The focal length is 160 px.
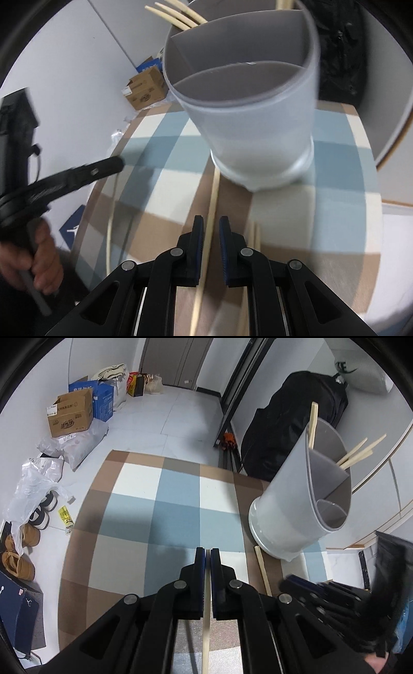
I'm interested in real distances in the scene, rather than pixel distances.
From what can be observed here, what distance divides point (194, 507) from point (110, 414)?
1254 mm

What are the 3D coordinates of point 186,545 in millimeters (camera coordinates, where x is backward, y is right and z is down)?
(-190, -23, 38)

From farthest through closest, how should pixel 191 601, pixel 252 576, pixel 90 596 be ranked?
pixel 252 576
pixel 90 596
pixel 191 601

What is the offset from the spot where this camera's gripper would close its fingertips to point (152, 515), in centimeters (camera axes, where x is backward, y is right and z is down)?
(-6.4, -6.8, -3.4)

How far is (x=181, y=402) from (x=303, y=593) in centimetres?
181.9

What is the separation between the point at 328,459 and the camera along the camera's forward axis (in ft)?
0.456

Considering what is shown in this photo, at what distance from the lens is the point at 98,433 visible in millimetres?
703

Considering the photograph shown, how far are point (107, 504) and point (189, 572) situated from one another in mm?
154

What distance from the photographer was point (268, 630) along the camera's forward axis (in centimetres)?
4.6

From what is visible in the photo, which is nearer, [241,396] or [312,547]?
[312,547]

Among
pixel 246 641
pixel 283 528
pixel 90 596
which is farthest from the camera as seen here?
pixel 283 528

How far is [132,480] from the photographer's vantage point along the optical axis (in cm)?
21.0

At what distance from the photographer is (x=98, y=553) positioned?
146 mm

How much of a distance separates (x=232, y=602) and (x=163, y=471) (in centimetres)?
21.8

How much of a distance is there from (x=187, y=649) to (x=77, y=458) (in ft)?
2.982

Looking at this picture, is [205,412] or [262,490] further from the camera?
[205,412]

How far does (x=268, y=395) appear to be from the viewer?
700mm

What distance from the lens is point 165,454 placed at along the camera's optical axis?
86.9cm

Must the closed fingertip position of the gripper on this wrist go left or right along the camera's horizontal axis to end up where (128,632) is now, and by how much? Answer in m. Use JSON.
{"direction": "left", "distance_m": 0.032}

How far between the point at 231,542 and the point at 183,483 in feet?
0.375

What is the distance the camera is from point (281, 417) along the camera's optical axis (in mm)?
359

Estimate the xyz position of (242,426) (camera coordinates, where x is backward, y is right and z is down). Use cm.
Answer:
(-101.3, 26.9, -63.7)

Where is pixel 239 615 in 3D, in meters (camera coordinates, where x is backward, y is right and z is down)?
(-0.065, 0.016, 0.049)

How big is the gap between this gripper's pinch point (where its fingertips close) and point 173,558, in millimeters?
61

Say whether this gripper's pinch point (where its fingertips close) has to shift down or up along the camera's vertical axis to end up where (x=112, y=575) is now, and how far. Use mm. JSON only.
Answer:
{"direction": "down", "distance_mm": 32}

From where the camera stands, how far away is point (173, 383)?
1.641m

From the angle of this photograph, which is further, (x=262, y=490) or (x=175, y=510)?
(x=262, y=490)
